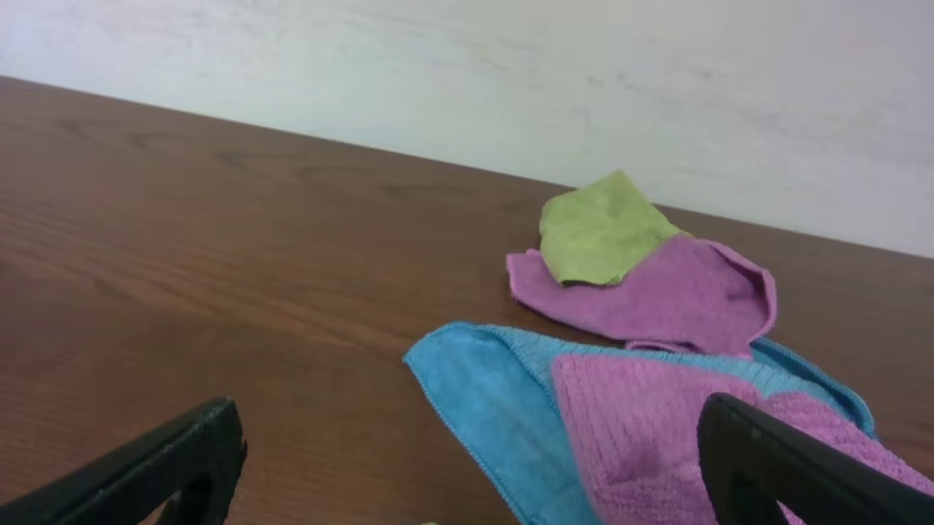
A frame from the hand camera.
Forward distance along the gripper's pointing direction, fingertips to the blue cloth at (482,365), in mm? 193
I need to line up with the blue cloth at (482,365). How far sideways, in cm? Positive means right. 1.2
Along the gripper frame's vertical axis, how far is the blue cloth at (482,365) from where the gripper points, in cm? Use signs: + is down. 12.8
